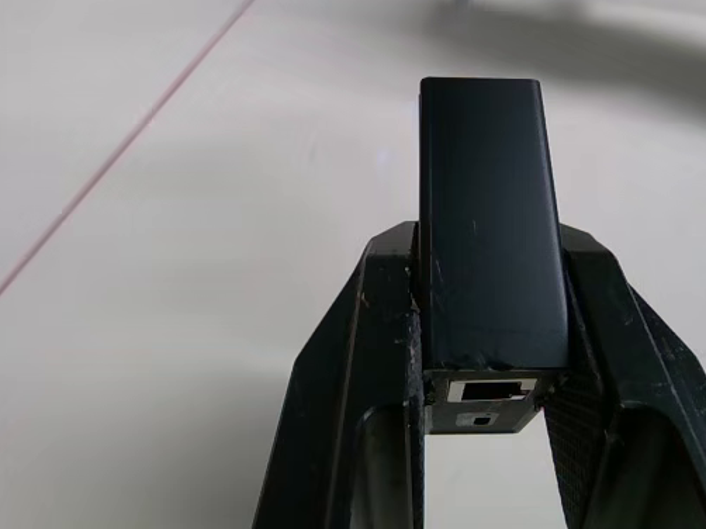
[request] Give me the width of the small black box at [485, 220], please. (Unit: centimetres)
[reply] Approximately 1.8 centimetres.
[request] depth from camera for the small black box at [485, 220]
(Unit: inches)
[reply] Roughly 3.0 inches.
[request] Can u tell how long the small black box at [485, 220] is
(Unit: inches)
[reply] It's 2.1 inches long.
